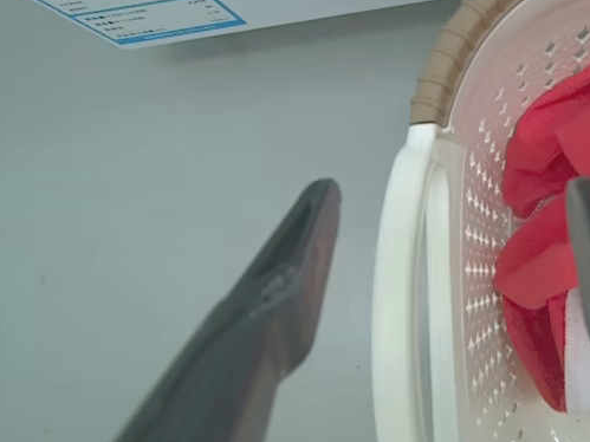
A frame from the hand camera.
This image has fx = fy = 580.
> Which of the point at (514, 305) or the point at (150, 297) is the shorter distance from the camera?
the point at (514, 305)
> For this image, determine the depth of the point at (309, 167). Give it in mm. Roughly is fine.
336mm
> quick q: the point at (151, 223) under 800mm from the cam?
yes
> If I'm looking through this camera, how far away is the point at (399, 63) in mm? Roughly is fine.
323mm
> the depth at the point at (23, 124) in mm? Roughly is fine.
401mm
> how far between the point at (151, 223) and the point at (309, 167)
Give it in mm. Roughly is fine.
97mm
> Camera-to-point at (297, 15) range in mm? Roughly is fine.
303mm
